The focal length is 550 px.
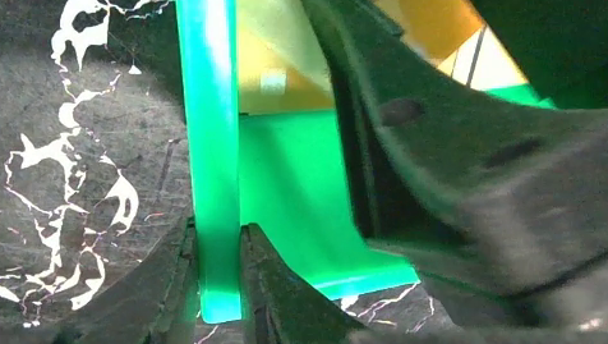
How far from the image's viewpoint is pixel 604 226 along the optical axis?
0.069 metres

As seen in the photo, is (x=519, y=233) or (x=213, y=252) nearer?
(x=519, y=233)

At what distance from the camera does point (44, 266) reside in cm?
22.0

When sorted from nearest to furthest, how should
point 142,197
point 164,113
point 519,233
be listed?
1. point 519,233
2. point 164,113
3. point 142,197

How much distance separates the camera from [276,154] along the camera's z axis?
186 millimetres

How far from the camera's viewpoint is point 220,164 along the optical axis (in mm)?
116

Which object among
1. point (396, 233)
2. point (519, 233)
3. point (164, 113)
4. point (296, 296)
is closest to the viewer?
point (519, 233)

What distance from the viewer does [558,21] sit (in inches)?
5.41

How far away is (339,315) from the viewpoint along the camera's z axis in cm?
8.6

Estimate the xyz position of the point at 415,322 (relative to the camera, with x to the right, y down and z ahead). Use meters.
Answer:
(0.064, 0.088, 0.337)

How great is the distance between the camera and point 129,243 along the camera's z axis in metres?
0.228

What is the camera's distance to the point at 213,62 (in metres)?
0.101

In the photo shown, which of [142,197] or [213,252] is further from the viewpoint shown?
[142,197]

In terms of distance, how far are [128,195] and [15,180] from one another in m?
0.042

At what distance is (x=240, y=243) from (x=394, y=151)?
48 millimetres

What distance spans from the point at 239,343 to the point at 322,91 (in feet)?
0.535

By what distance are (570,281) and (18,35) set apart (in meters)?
0.160

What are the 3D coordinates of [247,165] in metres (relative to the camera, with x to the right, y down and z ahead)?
(-0.019, -0.002, 0.180)

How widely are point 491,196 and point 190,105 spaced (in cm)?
6.0

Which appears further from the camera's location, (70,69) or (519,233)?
(70,69)

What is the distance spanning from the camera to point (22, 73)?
0.551 ft

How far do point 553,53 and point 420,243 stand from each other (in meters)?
0.074

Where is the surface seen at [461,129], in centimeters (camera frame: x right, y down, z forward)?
(2.3, -0.6, 8.7)
